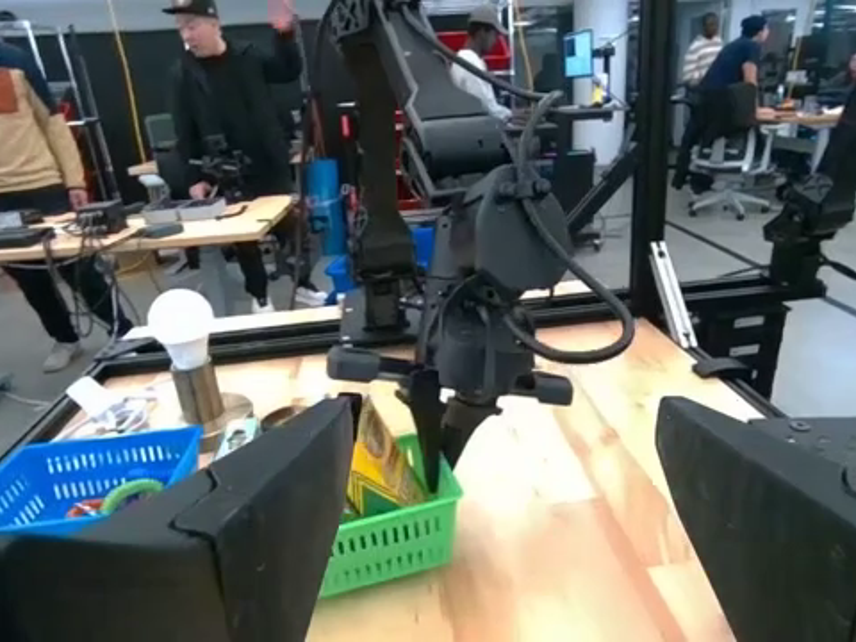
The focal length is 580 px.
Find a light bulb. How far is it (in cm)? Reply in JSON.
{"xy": [181, 314], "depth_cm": 54.6}
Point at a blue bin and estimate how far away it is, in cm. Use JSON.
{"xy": [57, 473], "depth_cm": 49.0}
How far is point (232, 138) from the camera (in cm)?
227.5
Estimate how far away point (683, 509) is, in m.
0.097
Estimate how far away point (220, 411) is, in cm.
59.5
